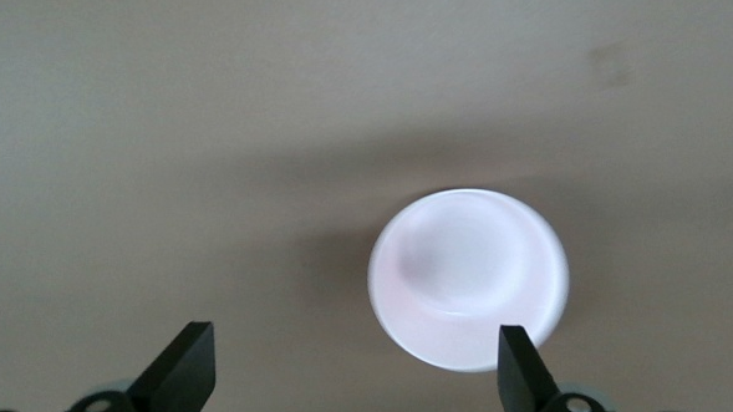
To line the gripper up with the white bowl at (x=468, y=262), it needs to move 6.6 cm right.
Projected onto the approach axis, the distance from the fingertips to the white bowl comes to 17.3 cm.
